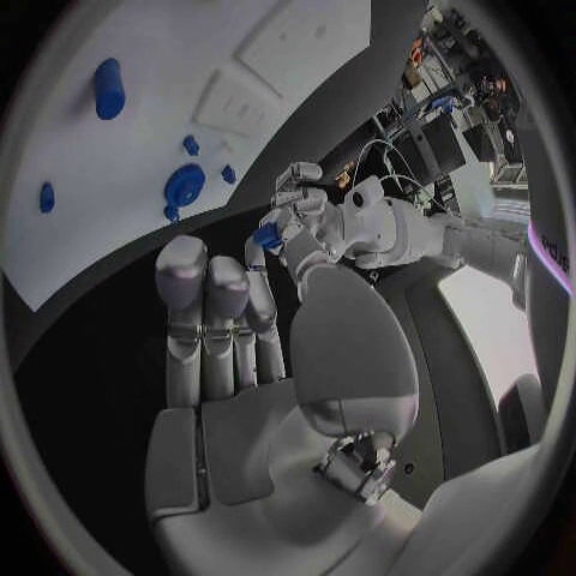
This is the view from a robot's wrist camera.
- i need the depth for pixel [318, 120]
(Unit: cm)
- It's 28.8 cm away.
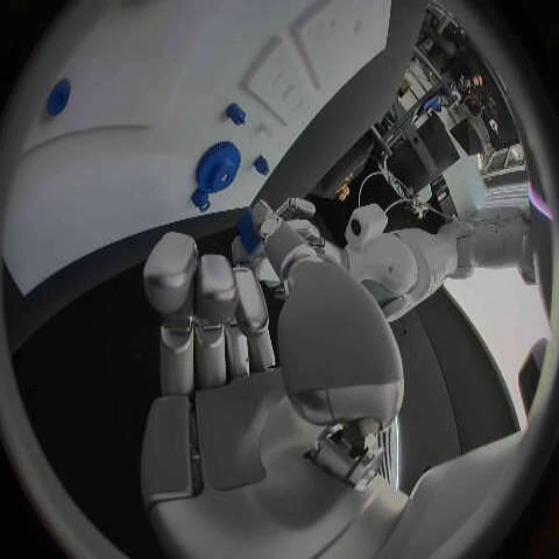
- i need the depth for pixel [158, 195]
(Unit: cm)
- It's 13.7 cm away.
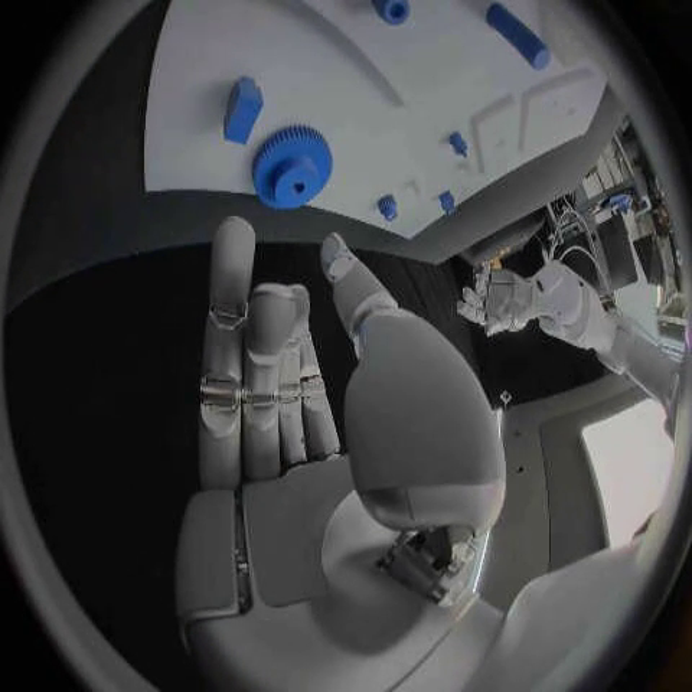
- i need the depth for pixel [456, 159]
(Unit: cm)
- It's 16.4 cm away.
